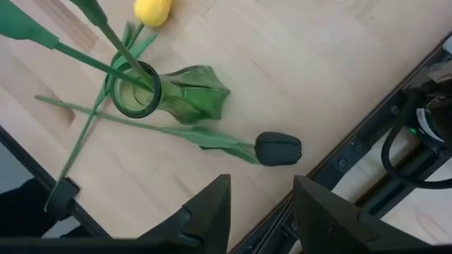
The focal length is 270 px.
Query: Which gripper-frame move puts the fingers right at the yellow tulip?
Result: 3.8 in left, 3.6 in up and 7.8 in forward.
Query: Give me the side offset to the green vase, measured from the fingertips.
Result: It's 2.0 in left.
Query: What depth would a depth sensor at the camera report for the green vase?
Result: It's roughly 9.2 in from the lens.
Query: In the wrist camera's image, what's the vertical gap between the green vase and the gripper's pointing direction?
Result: Nudge it 0.4 in up.
